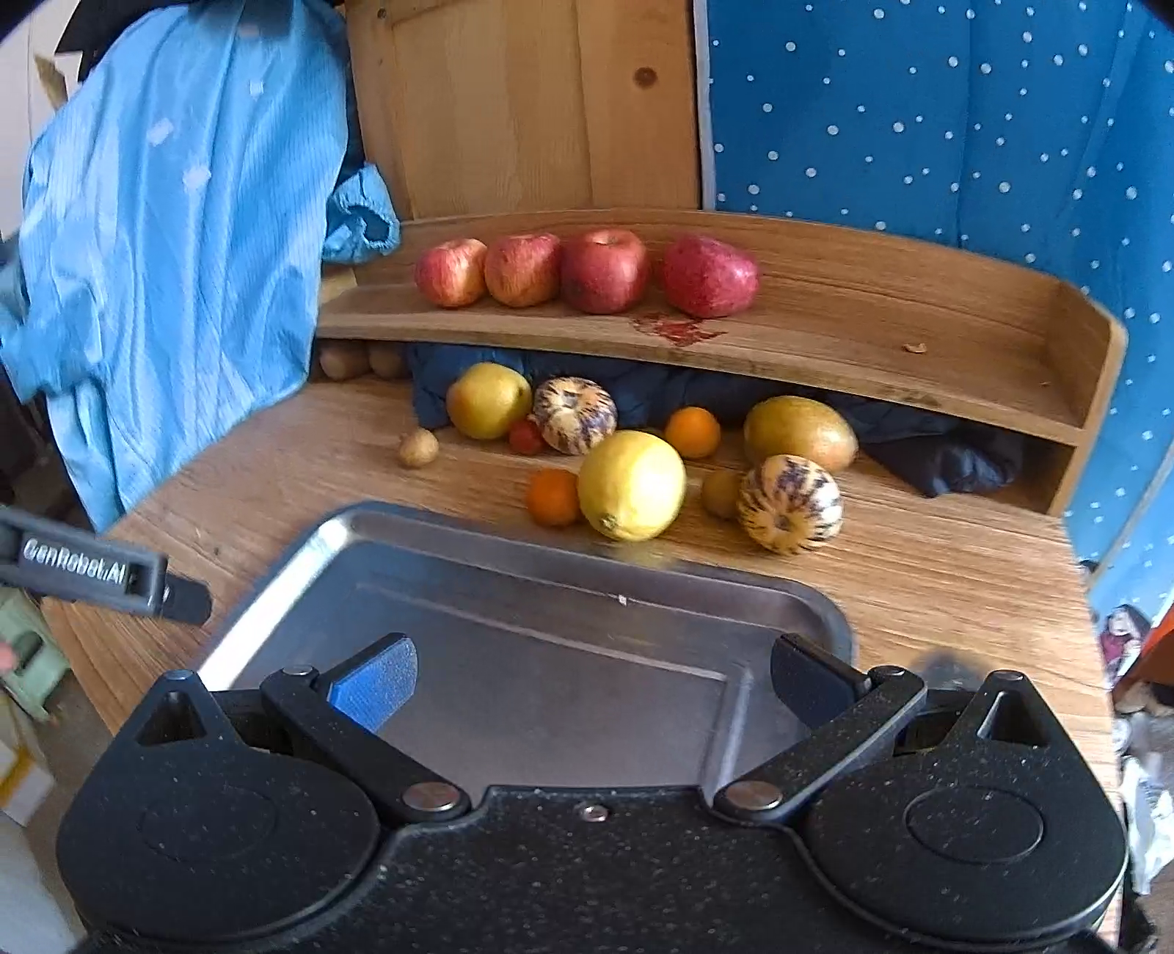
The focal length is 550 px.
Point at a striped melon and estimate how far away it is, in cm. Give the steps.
Position in the image: (789, 503)
Edge pixels: (777, 456), (801, 551)
Apparent span = √((801 − 777)² + (551 − 456)²) = 98 px
Real span ≈ 4.9 cm
Distance from the camera = focal length × real span / apparent span = 550 × 4.9 / 98 = 27.5 cm
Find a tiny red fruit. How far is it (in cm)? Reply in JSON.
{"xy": [525, 437], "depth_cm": 36.6}
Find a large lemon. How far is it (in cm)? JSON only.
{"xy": [631, 485], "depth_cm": 27.1}
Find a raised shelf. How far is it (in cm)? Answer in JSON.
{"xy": [916, 323], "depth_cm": 34.3}
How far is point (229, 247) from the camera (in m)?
0.388
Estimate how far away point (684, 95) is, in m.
0.323
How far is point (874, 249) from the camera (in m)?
0.327
